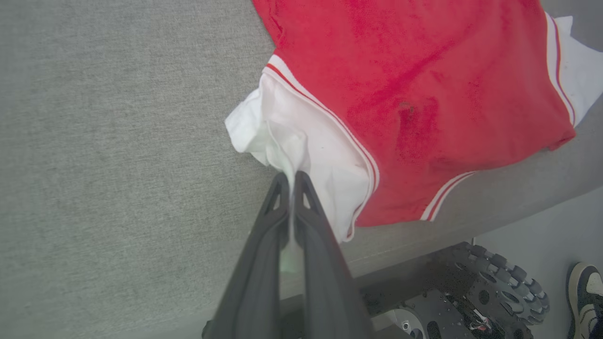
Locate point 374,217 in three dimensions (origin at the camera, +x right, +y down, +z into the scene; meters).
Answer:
(0.059, 0.044, 0.180)

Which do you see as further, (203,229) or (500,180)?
(500,180)

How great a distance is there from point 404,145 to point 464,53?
4.64 inches

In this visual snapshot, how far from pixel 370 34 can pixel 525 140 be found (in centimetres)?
17.0

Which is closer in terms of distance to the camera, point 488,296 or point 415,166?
point 415,166

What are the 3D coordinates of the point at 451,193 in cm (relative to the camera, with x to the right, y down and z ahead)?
(13.8, 2.8, 20.5)

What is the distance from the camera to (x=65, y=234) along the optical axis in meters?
0.15

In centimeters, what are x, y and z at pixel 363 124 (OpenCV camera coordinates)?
(4.8, -2.9, 17.5)

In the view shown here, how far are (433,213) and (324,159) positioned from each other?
11.2 cm

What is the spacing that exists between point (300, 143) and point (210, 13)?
14.6 cm

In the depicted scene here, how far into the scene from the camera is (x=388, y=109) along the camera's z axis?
178mm

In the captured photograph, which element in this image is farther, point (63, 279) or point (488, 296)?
point (488, 296)

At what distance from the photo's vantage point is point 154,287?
6.17 inches

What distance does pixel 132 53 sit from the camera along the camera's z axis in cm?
16.6

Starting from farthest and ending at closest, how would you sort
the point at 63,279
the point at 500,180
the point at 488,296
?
1. the point at 488,296
2. the point at 500,180
3. the point at 63,279

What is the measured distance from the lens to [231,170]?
0.17m

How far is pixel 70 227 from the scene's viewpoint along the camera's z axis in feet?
0.48

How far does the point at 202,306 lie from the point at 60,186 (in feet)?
0.42

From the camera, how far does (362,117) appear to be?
177 mm

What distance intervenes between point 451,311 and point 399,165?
0.32 metres

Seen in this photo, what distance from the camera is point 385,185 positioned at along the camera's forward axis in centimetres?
17.5

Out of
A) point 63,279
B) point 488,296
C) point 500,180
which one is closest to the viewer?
point 63,279

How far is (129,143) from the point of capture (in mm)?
158
